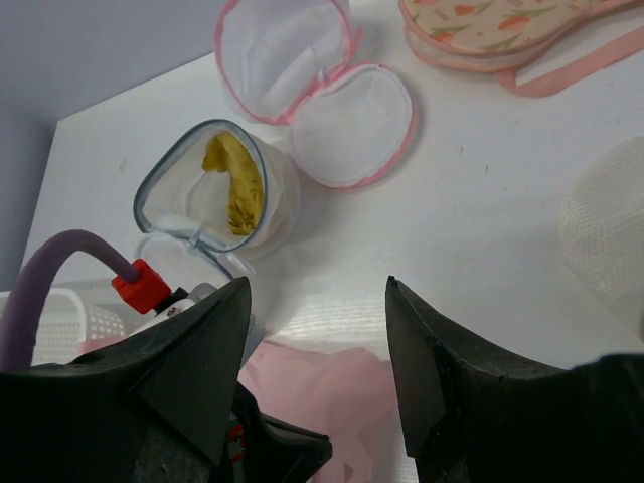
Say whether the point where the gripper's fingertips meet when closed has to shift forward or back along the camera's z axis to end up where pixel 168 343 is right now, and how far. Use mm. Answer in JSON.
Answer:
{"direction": "back", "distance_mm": 64}

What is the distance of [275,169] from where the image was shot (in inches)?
17.30

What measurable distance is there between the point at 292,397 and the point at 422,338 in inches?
14.66

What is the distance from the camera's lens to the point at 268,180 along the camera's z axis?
1.350 ft

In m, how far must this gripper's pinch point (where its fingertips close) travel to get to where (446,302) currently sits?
0.269

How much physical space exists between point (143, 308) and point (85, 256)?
57.4 centimetres

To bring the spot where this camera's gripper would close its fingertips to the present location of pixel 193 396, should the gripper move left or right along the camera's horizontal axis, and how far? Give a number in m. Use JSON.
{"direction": "left", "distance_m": 0.026}

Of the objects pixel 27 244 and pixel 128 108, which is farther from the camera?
pixel 27 244

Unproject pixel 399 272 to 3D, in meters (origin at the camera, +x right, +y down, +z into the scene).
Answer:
(0.073, 0.034, 0.415)

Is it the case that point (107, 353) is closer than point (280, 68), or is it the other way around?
point (107, 353)

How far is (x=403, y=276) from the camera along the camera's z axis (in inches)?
16.23

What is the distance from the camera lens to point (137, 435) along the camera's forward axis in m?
0.066

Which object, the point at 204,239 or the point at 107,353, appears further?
the point at 204,239

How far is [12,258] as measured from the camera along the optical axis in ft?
2.527

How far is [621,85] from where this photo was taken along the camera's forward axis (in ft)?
1.219

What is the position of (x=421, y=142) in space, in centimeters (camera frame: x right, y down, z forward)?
(10.3, -11.0, 44.6)

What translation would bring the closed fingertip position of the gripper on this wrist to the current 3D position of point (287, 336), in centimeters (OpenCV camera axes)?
(-4.3, 9.2, 30.2)

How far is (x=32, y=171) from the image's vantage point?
32.62 inches

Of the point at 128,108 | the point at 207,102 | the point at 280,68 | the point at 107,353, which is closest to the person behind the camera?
the point at 107,353

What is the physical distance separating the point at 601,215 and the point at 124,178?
684 mm

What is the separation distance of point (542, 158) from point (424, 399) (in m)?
0.370

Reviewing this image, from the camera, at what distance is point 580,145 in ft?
1.221

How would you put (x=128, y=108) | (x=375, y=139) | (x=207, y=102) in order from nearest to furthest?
(x=375, y=139), (x=207, y=102), (x=128, y=108)

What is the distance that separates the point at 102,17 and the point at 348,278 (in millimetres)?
559

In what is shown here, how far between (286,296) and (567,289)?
28.8 centimetres

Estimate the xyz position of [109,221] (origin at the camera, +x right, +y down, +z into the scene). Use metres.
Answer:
(-0.372, -0.030, 0.661)

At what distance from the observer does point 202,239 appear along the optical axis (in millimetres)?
416
